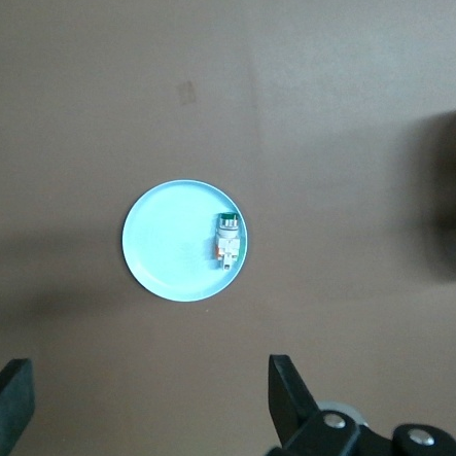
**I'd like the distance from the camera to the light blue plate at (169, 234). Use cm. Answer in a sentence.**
Looking through the camera, the light blue plate is about 60 centimetres away.

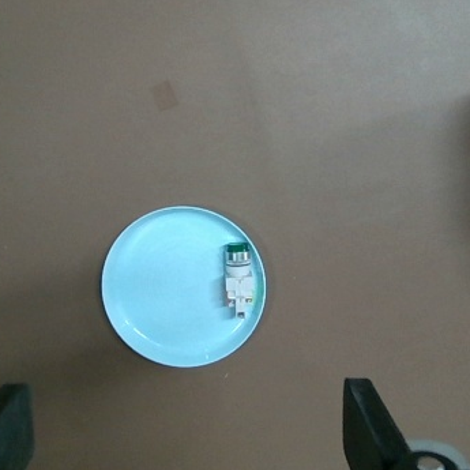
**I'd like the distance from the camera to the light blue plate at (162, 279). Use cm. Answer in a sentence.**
Looking through the camera, the light blue plate is about 60 centimetres away.

